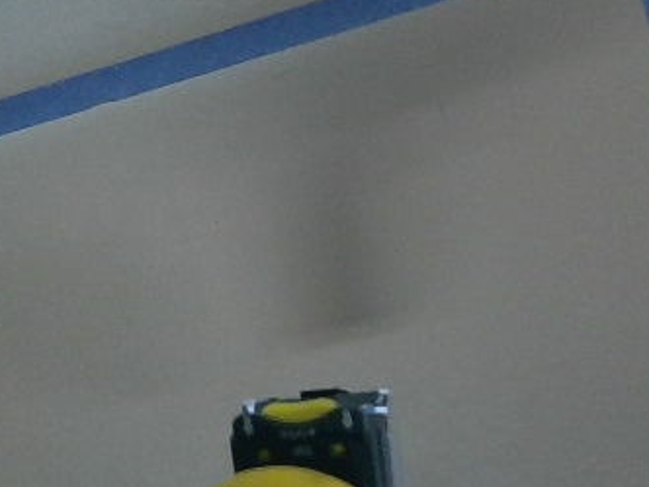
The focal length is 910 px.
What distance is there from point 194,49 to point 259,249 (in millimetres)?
58

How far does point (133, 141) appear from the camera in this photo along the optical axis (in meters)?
0.250

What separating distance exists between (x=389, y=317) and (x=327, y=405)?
0.075 metres

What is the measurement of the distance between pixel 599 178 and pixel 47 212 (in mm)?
150

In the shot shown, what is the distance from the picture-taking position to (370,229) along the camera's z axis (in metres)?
0.250

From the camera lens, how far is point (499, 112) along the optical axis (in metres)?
0.247

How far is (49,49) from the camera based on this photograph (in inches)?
9.85

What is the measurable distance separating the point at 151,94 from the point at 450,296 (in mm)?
99

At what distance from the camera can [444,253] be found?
24.9 centimetres

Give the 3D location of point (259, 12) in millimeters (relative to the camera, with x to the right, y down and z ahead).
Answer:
(-18, -63, 248)

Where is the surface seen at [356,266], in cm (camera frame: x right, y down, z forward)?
(0.9, 0.6, 25.0)

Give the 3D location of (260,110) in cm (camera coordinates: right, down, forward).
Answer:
(-1.7, -3.7, 24.9)

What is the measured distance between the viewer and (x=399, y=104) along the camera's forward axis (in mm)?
248

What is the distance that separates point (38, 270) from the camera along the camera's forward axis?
25.3cm

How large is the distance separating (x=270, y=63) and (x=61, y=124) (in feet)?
0.202

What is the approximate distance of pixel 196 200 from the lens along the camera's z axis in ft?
0.822

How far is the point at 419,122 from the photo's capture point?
24.8 cm

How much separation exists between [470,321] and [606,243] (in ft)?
0.132
